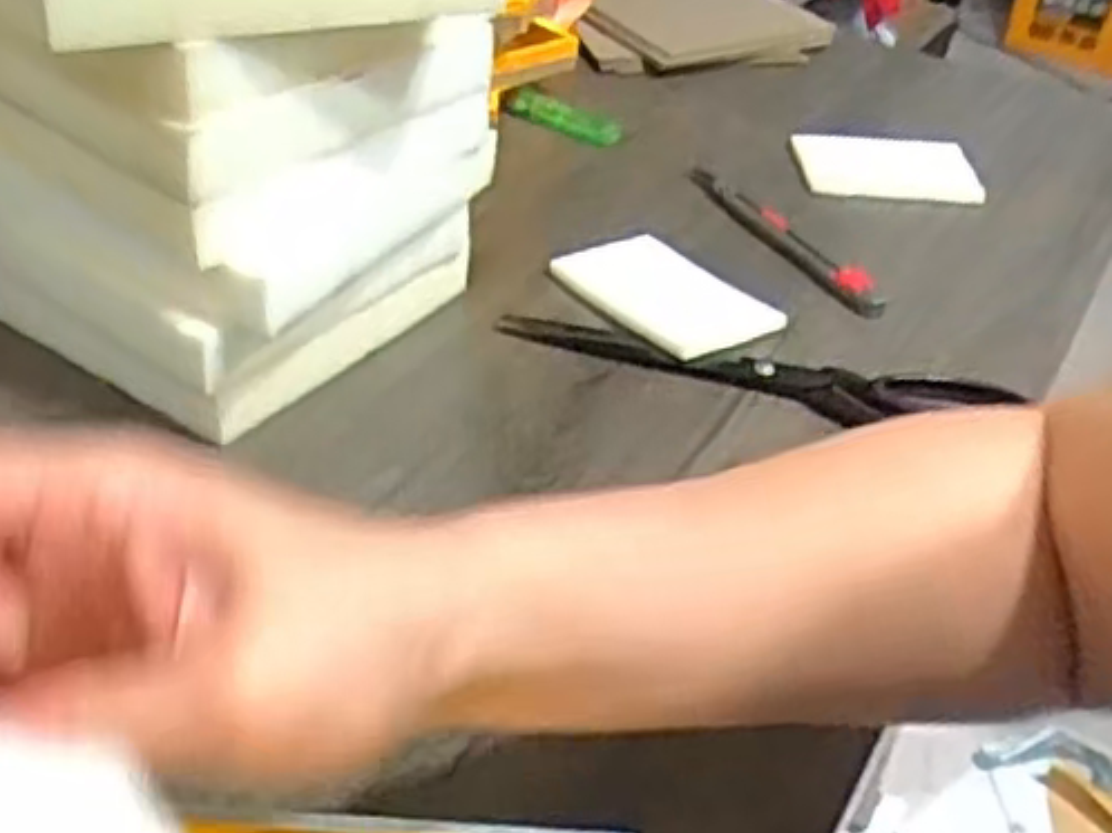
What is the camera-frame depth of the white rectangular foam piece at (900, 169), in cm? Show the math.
Edge pixels: (796, 163), (978, 175)
Real size parallel to the image plane ≈ 11.0 cm
Size in the image = √((978 - 796)² + (175 - 163)²) = 182 px
Focal length ≈ 1350 px
Depth = focal length · real size / size in the image = 1350 · 11.0 / 182 = 81.6 cm
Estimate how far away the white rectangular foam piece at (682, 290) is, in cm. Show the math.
Edge pixels: (548, 267), (787, 326)
Real size parallel to the image plane ≈ 12.4 cm
Size in the image = √((787 - 548)² + (326 - 267)²) = 246 px
Depth = focal length · real size / size in the image = 1350 · 12.4 / 246 = 68.0 cm
